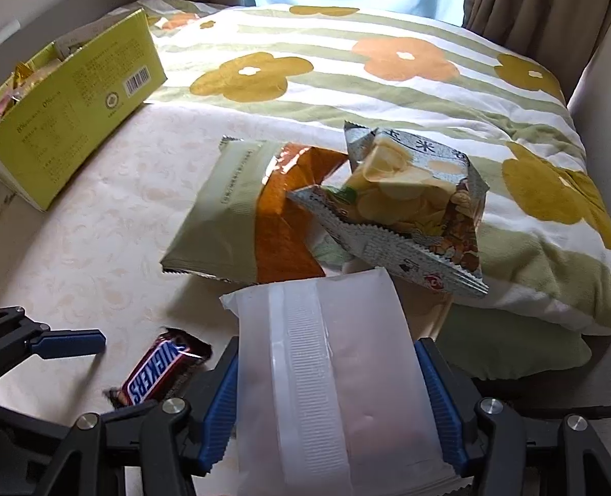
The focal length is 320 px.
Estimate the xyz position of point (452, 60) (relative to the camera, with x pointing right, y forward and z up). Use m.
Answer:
(0.391, 0.679, 0.524)

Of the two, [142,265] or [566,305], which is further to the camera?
[566,305]

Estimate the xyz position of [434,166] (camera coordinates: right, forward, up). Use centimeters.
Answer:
(7.0, 15.8, 4.5)

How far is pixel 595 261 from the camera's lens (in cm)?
27.8

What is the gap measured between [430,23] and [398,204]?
105.6 cm

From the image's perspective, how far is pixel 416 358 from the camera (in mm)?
90

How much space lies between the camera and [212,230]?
175 mm

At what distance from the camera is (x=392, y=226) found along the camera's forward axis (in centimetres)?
15.4

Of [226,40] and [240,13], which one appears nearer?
[226,40]

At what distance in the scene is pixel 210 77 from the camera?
695 millimetres

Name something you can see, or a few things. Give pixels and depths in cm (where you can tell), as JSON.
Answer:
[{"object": "white packet", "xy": [329, 390], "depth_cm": 8.1}, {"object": "yellow-green box", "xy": [69, 124]}]

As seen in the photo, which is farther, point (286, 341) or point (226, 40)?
point (226, 40)

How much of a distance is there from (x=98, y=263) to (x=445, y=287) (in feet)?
0.847

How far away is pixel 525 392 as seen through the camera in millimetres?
435

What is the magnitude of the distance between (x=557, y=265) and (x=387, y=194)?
1.086 ft

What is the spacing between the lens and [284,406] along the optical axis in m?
0.078

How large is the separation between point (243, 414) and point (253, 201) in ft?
0.371

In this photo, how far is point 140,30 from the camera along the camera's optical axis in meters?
0.270
